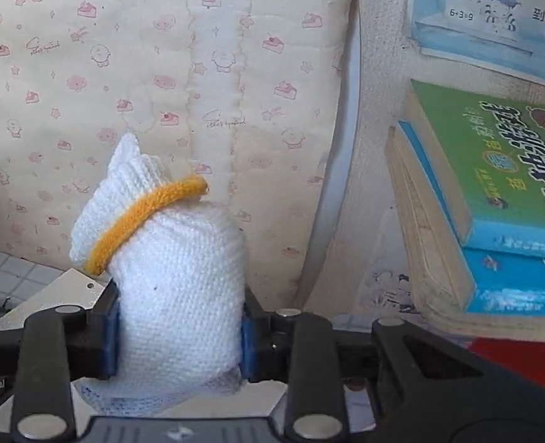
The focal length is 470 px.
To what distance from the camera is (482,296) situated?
10.3cm

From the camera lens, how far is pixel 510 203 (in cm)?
11.6

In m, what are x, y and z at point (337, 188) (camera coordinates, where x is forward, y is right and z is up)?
(0.247, 0.035, 0.017)

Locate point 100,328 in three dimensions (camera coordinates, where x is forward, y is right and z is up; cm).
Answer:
(9.8, -3.8, -2.5)

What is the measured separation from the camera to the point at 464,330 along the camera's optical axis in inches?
4.48

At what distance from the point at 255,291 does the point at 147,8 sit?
0.181 metres

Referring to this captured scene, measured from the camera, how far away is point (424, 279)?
0.122 m

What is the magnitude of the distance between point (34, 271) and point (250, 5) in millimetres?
237

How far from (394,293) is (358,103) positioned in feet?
0.349

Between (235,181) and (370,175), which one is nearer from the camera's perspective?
(370,175)

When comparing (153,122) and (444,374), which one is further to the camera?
(153,122)

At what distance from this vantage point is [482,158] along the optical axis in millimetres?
136

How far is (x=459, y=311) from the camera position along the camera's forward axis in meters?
0.111

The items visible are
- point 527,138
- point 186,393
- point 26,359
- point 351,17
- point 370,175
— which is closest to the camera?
point 26,359

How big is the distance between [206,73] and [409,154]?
0.111 m

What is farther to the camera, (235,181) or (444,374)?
(235,181)

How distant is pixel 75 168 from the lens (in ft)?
0.862

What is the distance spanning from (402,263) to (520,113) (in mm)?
101

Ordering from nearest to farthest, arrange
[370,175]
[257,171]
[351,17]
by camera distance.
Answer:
[351,17] < [370,175] < [257,171]

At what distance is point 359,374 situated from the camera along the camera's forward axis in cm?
8.9

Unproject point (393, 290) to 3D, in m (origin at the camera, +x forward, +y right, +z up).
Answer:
(0.253, 0.068, -0.039)

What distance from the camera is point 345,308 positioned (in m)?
0.265

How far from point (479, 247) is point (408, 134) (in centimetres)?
7.2
